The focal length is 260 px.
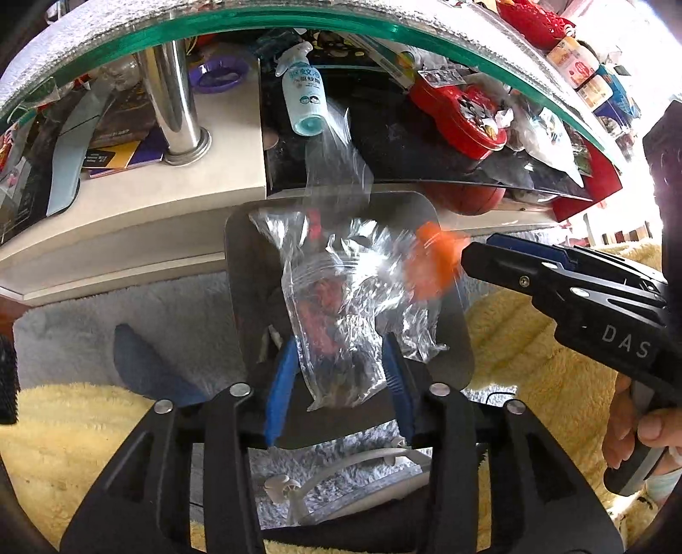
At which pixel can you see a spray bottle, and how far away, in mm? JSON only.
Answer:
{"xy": [301, 93], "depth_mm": 216}

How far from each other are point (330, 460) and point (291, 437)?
275 millimetres

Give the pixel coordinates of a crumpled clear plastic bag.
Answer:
(341, 298)

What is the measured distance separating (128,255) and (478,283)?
640 mm

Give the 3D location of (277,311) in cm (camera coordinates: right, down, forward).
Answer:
(-4.6, 2.7, 18.4)

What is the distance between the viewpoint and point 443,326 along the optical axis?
21.7 centimetres

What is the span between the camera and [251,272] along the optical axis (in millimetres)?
186

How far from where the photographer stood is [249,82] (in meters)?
0.24

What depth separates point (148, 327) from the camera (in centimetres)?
33.9

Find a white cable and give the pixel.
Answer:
(341, 464)

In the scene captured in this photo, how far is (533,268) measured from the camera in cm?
9.2

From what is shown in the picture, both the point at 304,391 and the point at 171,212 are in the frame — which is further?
the point at 171,212

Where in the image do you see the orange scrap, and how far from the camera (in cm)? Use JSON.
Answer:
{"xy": [431, 264], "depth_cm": 16.1}

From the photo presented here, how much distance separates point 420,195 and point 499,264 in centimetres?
15.5

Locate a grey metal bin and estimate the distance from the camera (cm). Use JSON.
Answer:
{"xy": [238, 238], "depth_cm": 18.9}

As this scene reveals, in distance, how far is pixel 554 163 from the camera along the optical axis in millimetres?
329

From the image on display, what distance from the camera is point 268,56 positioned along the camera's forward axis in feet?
0.85

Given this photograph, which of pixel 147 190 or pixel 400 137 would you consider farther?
pixel 400 137

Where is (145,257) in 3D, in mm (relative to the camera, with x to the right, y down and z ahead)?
(-265, -23, 281)

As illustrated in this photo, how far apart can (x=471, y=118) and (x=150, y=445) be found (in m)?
0.41

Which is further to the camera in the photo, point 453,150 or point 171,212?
point 453,150

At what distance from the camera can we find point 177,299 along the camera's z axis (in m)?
0.36

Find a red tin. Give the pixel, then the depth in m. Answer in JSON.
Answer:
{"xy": [462, 121], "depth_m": 0.269}
